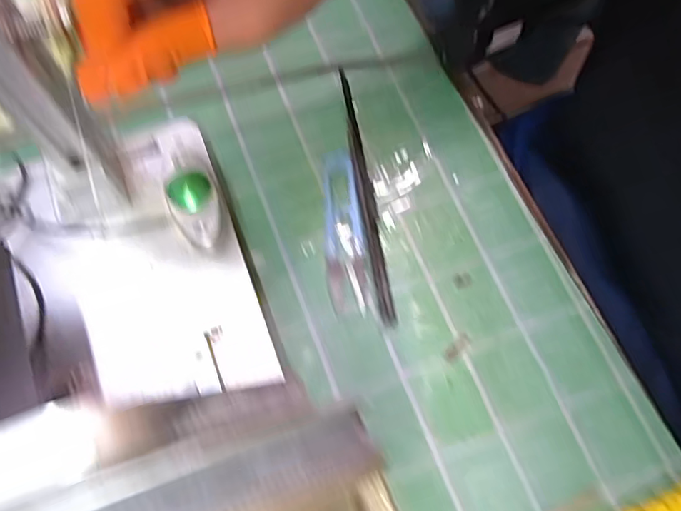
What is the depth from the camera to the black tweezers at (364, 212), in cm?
33.8
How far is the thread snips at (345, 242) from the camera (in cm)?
33.3
